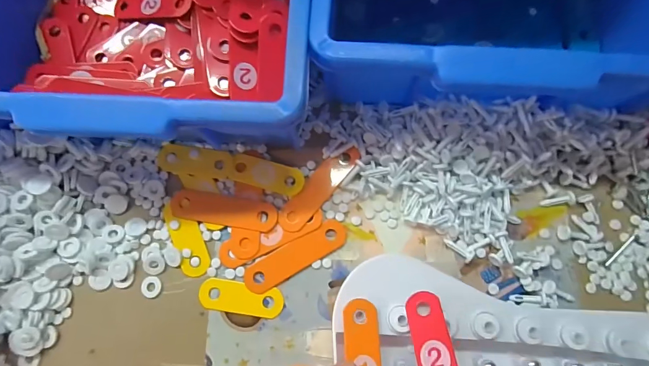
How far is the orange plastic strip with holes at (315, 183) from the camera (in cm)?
28.5
